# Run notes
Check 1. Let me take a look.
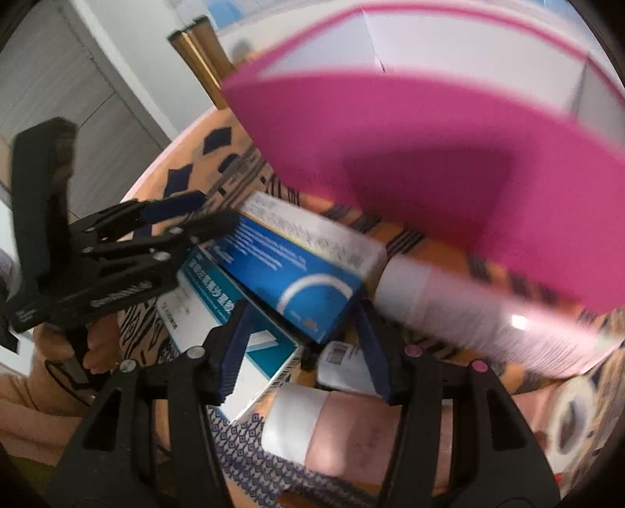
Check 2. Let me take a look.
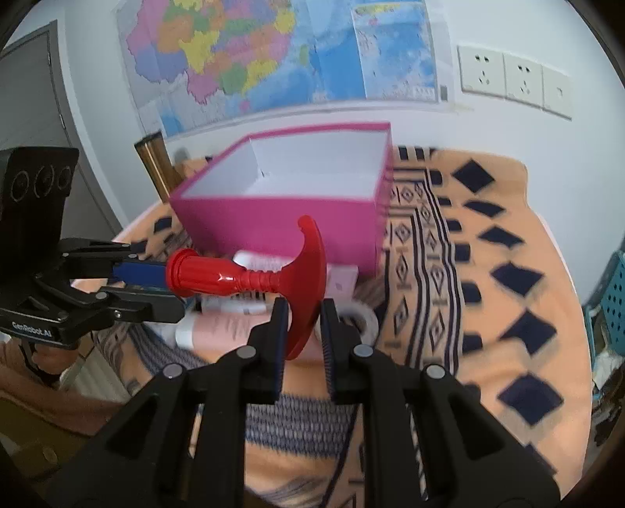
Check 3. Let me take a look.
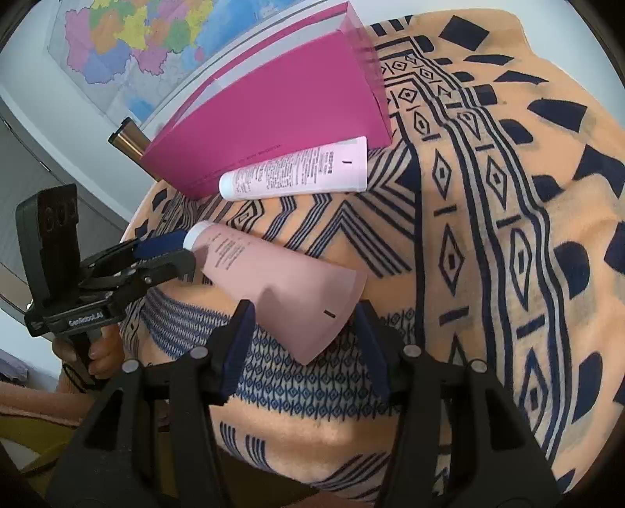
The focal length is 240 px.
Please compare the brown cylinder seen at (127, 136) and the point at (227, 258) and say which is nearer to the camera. The point at (227, 258)
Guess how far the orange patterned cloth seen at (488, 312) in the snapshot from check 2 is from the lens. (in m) Roughly 0.186 m
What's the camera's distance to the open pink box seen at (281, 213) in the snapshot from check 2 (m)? Roughly 0.241 m
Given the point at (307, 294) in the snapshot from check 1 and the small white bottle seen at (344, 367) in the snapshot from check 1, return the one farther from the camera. The point at (307, 294) in the snapshot from check 1
